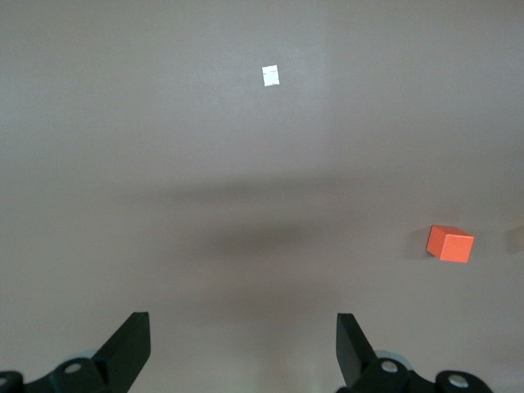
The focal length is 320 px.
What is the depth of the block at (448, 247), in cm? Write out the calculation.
Actual span: about 6.4 cm
Edges: (445, 261), (454, 227)
Span in pixels = sqrt((454 - 445)^2 + (261 - 227)^2) = 35 px
Distance = focal length * actual span / span in pixels = 320 * 6.4 / 35 = 58.5 cm
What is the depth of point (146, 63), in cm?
50.0
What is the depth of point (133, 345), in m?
0.132
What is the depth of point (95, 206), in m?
0.555
